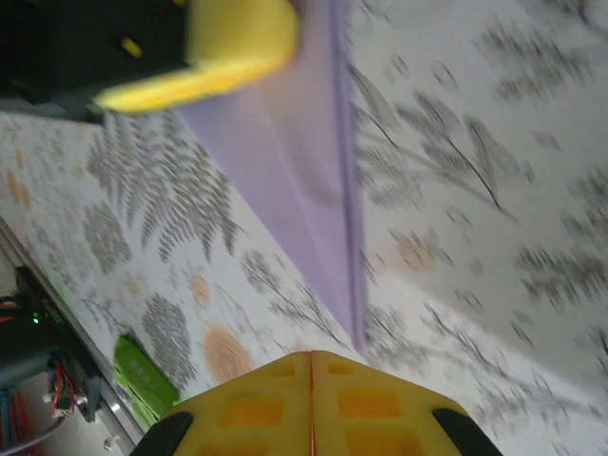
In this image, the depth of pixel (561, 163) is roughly 8 centimetres.
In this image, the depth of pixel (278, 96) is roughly 13 centimetres.
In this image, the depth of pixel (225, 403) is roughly 7 centimetres.
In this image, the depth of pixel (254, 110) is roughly 14 centimetres.
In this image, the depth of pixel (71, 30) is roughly 9 centimetres.
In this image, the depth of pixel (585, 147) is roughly 8 centimetres.
